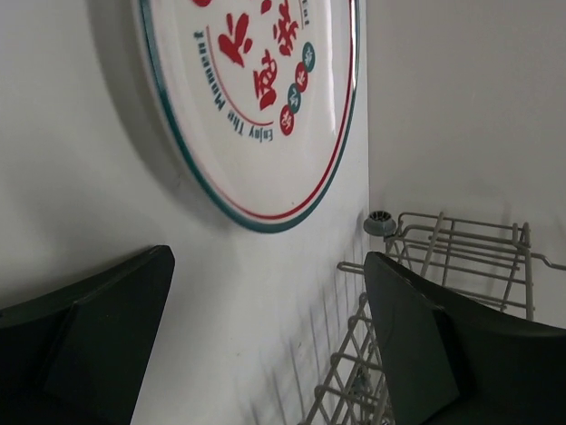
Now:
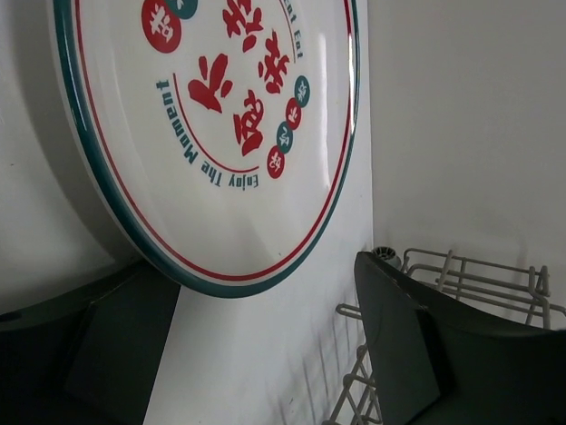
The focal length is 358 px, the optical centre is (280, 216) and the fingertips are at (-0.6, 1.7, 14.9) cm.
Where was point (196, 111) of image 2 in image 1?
[224, 63]
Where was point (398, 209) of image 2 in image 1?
[392, 176]
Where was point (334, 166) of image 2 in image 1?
[337, 128]
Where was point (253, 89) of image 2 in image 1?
[269, 49]
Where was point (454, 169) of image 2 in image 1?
[445, 136]
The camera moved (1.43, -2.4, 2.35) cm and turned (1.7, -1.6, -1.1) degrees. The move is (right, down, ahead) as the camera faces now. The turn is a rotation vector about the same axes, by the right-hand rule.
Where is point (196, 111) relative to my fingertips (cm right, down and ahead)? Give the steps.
Match in image 1: (224, 63)
Lens distortion: small
Corrected for the turn = (224, 63) rotated by (-1.7, 1.6, 1.1) degrees = (238, 75)
Parallax in x = 238 - 196 = 42 px
Pixels from centre = 238 - 280 = -42 px
Depth = (focal length * move right - pixels from centre * move ahead) / parallax = (358 * 1.43 - (-42) * 2.35) / 42 = (511.94 - (-98.7)) / 42 = 610.64 / 42 = 14.5 cm
Right of the camera = (x - centre x) * depth / focal length = (196 - 280) * 14.5 / 358 = -3.4 cm
Down from the camera = (y - centre y) * depth / focal length = (111 - 216) * 14.5 / 358 = -4.3 cm
Offset = (right, down, depth) - fingertips = (-3.4, -4.3, 14.5) - (-0.6, 1.7, 14.9) = (-2.8, -6.0, -0.4) cm
Is that point where the fingertips would close? no
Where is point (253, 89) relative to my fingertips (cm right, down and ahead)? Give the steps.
Match in image 1: (269, 49)
Lens distortion: small
Corrected for the turn = (269, 49) rotated by (-1.7, 1.6, 1.1) degrees = (282, 62)
Parallax in x = 282 - 253 = 29 px
Pixels from centre = 282 - 280 = 2 px
Depth = (focal length * move right - pixels from centre * move ahead) / parallax = (358 * 1.43 - 2 * 2.35) / 29 = (511.94 - 4.7) / 29 = 507.24 / 29 = 17.5 cm
Right of the camera = (x - centre x) * depth / focal length = (253 - 280) * 17.5 / 358 = -1.3 cm
Down from the camera = (y - centre y) * depth / focal length = (89 - 216) * 17.5 / 358 = -6.2 cm
Offset = (right, down, depth) - fingertips = (-1.3, -6.2, 17.5) - (-0.6, 1.7, 14.9) = (-0.7, -7.9, 2.6) cm
Is that point where the fingertips would close? no
